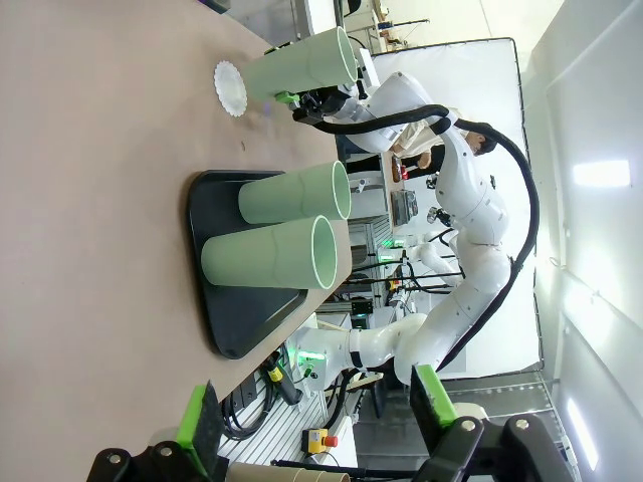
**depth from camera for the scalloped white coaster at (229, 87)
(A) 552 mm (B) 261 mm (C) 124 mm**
A

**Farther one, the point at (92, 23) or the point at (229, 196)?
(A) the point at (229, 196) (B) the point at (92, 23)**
A

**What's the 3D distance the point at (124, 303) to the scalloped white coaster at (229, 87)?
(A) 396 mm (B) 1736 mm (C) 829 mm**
A

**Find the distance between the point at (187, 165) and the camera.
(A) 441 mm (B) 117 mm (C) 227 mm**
A

